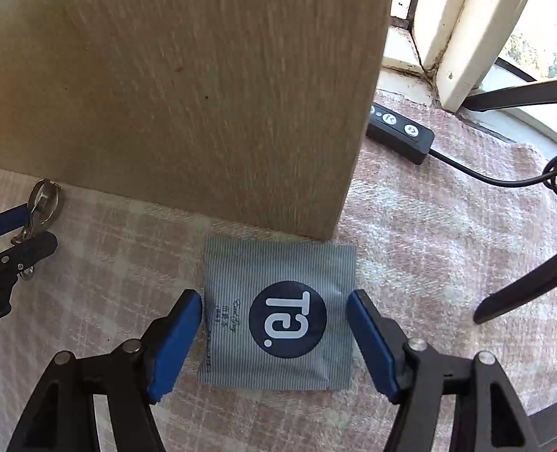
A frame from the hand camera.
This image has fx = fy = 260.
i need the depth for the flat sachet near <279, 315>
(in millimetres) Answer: The flat sachet near <279, 315> is at a depth of 118 mm.
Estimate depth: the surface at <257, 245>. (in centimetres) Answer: The depth of the surface at <257, 245> is 13.0 cm.
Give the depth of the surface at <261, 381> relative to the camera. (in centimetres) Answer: In camera coordinates, the surface at <261, 381> has a depth of 11.0 cm.
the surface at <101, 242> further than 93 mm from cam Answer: Yes
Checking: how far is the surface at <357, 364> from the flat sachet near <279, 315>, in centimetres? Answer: The surface at <357, 364> and the flat sachet near <279, 315> sit about 4.8 cm from each other.
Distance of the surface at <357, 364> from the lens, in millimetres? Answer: The camera sees the surface at <357, 364> at a depth of 112 mm.
